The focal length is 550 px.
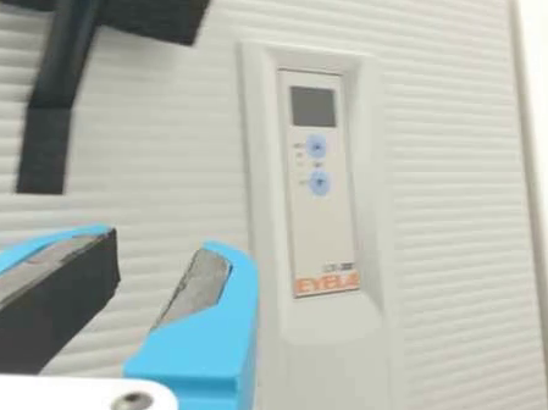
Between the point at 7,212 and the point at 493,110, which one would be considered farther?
the point at 493,110

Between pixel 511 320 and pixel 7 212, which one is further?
pixel 511 320

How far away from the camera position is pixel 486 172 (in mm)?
333

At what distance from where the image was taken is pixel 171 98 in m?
0.265

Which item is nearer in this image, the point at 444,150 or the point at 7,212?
the point at 7,212

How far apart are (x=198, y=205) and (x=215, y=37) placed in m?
0.085

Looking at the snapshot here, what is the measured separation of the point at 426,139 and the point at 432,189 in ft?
0.096

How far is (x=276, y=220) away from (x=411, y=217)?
0.082 metres

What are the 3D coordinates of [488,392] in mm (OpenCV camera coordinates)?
(126, 110, 317)

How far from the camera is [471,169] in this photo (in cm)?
32.8

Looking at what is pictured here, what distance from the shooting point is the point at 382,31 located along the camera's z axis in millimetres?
312

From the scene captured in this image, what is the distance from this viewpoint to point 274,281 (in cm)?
27.4

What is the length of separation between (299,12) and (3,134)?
157mm

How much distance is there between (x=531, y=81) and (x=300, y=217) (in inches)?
7.77

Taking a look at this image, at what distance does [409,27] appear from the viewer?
1.045ft

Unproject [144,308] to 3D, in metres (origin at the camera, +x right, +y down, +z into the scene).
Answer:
(-0.058, 0.046, 0.250)

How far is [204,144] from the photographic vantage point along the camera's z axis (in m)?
0.268

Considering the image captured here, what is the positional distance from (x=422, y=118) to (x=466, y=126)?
0.033m

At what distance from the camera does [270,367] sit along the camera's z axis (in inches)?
10.60

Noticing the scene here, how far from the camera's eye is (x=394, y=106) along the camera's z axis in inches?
12.23

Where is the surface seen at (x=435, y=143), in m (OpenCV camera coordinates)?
(0.095, -0.036, 0.319)
